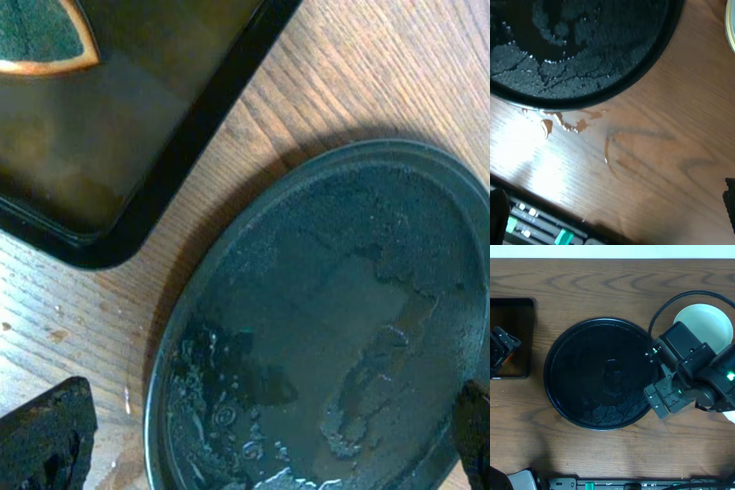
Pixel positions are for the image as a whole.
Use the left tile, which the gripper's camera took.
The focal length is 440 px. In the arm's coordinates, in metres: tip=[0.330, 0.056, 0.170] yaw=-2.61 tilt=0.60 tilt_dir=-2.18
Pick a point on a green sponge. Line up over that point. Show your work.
Green sponge: at (23, 33)
Going straight down, the gripper lands at: (113, 256)
Error right in the picture ~ -0.031 m
Error up in the picture ~ 0.099 m
Picture right, in the arm's axes = (cos(yaw), sin(yaw)) = (cos(-2.61), sin(-2.61)) = (-0.862, -0.507)
Picture up, in the arm's axes = (-sin(yaw), cos(yaw)) = (0.507, -0.862)
Move = error right * picture right + error up * picture up = -0.031 * (-0.862, -0.507) + 0.099 * (0.507, -0.862) = (0.077, -0.070) m
New position = tip + move = (0.330, 0.056) + (0.077, -0.070) = (0.407, -0.014) m
Distance to move = sqrt(0.077**2 + (-0.070)**2) = 0.104 m
Lined up to begin with (within 0.02 m)? 0.104 >= 0.02, so no
